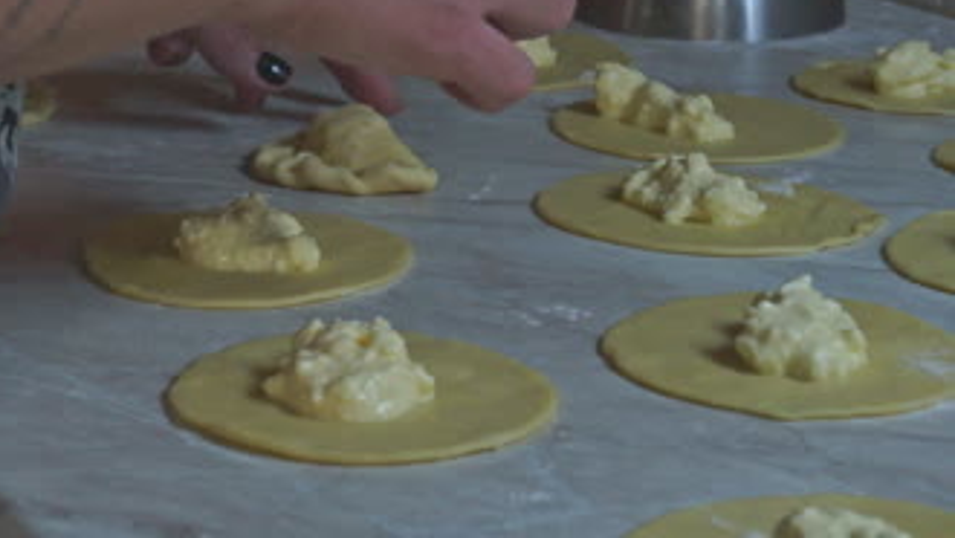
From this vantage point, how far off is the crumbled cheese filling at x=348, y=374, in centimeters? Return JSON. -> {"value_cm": 91.6}
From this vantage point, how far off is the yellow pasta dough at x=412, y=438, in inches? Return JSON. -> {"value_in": 35.4}
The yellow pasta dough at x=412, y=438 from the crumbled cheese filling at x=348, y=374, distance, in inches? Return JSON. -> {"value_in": 1.2}
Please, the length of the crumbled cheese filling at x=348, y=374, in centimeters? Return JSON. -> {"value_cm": 4.7}
